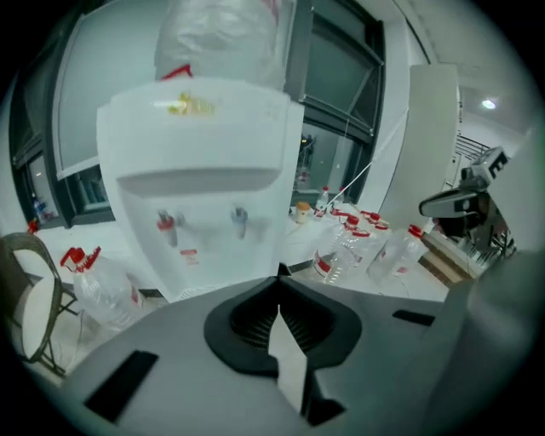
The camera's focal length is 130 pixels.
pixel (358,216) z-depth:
77.4 cm
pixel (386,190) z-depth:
91.7 cm
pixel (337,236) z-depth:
65.5 cm
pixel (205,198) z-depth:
19.2 cm
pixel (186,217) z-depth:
19.4 cm
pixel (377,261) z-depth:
81.3 cm
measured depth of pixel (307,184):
122.2 cm
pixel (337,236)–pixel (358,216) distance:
27.7 cm
